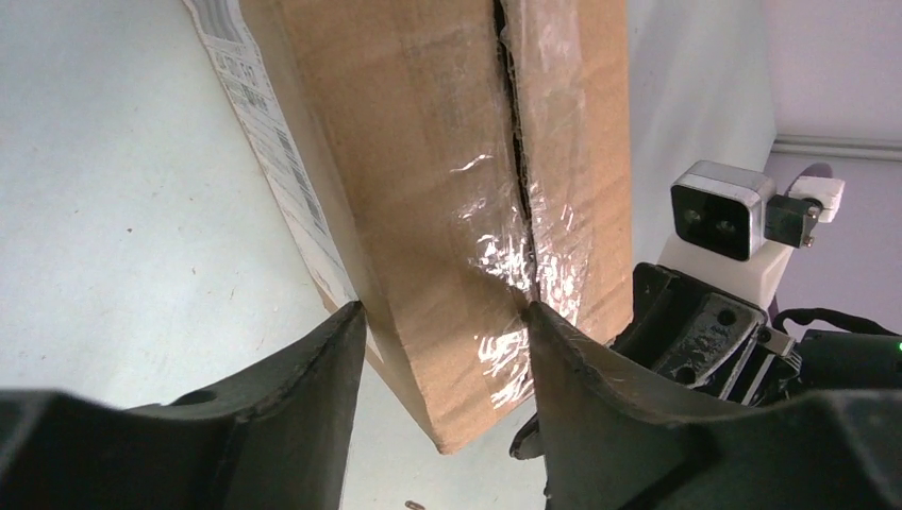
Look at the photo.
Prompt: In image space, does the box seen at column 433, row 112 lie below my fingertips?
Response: No.

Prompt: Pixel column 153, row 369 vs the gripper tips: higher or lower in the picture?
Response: Pixel column 153, row 369 is lower in the picture.

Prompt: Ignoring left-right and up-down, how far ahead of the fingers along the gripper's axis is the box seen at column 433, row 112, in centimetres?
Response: Around 0.8 centimetres to go.

